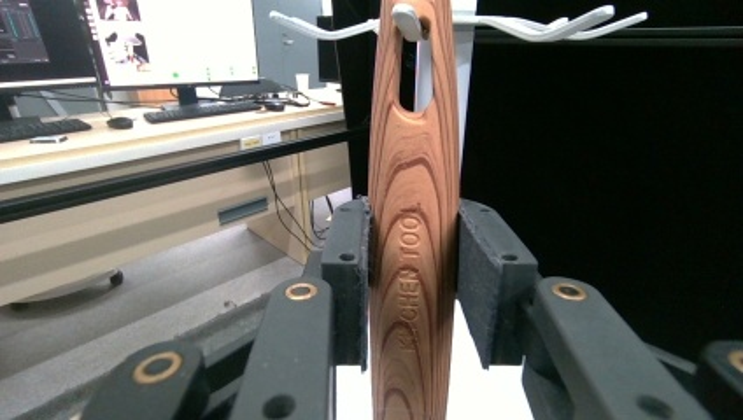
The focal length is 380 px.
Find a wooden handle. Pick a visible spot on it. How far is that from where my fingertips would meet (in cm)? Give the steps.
Where the fingertips would meet: pixel (404, 235), depth ≈ 11.4 cm
Wooden handle: pixel (414, 153), depth ≈ 9.5 cm
Ahead = object depth − fingertip depth = 9.5 − 11.4 = -1.9 cm
Right of the fingertips ≈ 0.1 cm
Down from the fingertips ≈ -2.2 cm
Total distance = √(ahead² + right² + down²) = √((-1.9)² + 0.1² + (-2.2)²) = 2.9 cm
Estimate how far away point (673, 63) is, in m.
0.750
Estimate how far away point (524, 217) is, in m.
1.094
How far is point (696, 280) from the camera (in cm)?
81.6
